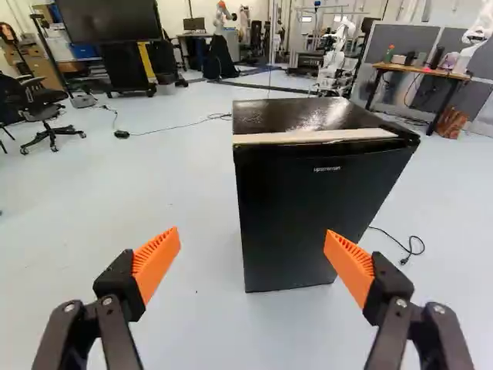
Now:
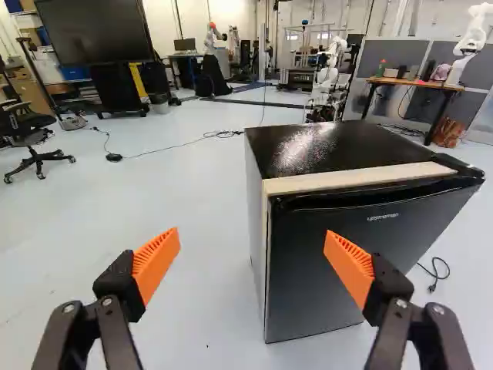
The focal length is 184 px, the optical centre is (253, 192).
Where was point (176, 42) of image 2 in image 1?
[185, 20]
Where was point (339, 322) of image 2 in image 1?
[310, 278]
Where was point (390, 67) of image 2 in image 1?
[399, 53]
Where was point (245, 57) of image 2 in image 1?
[255, 39]
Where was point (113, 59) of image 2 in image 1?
[122, 38]
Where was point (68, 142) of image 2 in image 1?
[79, 118]
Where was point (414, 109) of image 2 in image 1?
[421, 97]
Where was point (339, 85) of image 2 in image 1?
[345, 69]
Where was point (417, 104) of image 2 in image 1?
[423, 93]
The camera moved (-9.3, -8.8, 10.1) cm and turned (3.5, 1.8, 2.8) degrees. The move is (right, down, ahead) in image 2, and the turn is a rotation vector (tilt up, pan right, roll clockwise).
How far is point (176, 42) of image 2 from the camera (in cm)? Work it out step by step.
In image 1: (185, 20)
Lens distortion: small
With the camera's turn undone = (185, 20) rotated by (-3.5, -1.8, -2.8) degrees = (174, 41)
Parallax in x = 174 - 176 = -2 px, too small to triangulate
Depth by eye ≈ 501.1 cm
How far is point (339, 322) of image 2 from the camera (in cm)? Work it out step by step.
In image 1: (310, 278)
Lens distortion: small
With the camera's turn undone = (310, 278) rotated by (-3.5, -1.8, -2.8) degrees = (310, 288)
Parallax in y = 288 - 322 = -34 px
Pixels from centre = 288 - 192 = 96 px
Depth = (focal length · move down - pixels from centre · move ahead) / parallax = (184 · (-8.8) - 96 · 10.1) / (-34) = (-1619.2 - 969.6) / (-34) = -2588.8 / (-34) = 76.1 cm
